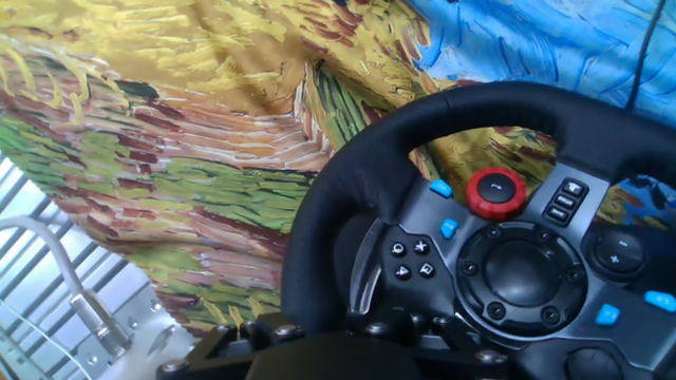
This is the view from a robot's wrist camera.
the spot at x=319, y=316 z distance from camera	26.7 centimeters.
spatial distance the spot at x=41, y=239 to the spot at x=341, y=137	44.9 centimeters.
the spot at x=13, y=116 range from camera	55.9 centimeters.
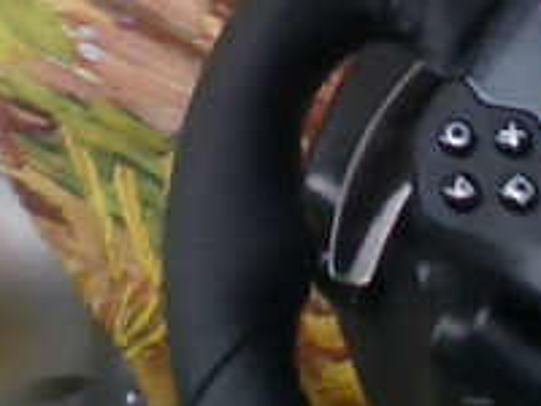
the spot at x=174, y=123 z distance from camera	55.5 centimeters.
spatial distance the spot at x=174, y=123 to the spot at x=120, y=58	3.9 centimeters.
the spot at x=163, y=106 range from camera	55.4 centimeters.
